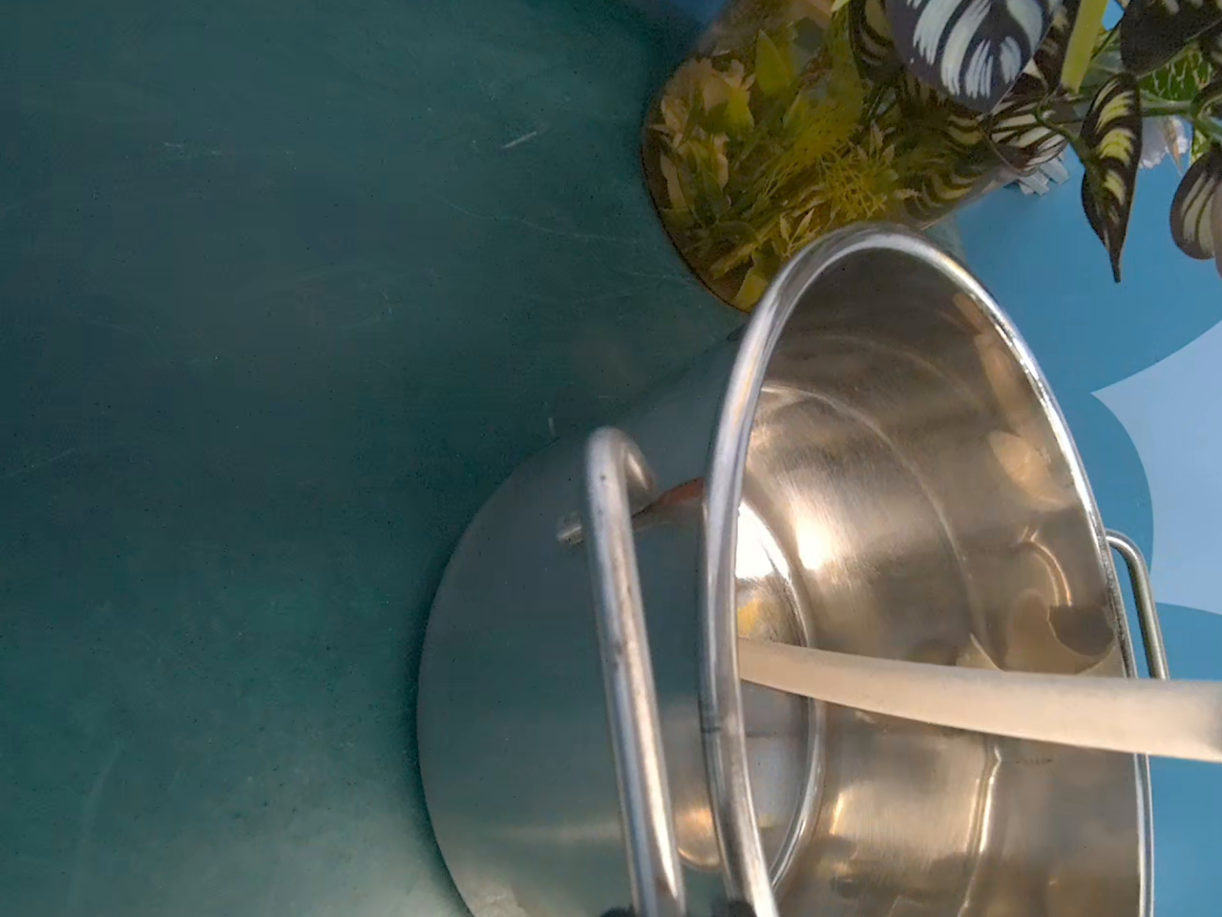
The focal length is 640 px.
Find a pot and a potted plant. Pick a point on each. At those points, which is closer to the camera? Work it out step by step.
Pot: at (874, 515), depth ~ 30.9 cm
Potted plant: at (989, 50), depth ~ 19.6 cm
Comparison: 19.6 < 30.9
Closer: potted plant
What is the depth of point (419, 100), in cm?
27.5
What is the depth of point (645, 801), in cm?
9.9
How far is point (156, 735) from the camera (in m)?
0.185
